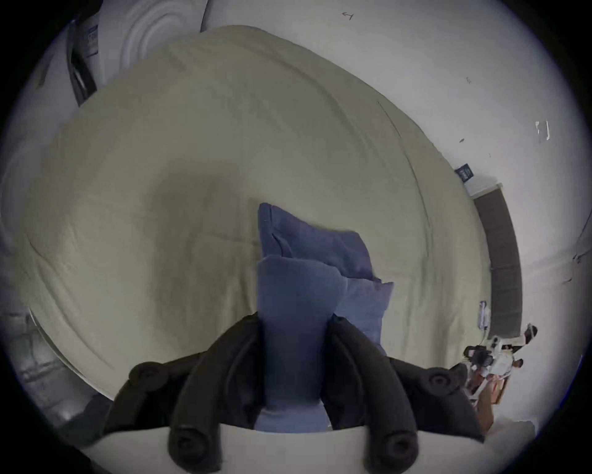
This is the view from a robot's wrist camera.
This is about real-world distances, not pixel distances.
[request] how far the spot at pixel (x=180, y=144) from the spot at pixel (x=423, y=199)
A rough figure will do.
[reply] 0.54 m
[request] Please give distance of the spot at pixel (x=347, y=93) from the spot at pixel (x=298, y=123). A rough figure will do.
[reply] 0.32 m
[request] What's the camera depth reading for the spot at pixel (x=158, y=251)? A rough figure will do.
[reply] 0.14 m
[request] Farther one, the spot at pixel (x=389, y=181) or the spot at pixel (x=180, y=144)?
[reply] the spot at pixel (x=389, y=181)
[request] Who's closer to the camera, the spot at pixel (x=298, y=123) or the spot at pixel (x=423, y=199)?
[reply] the spot at pixel (x=298, y=123)
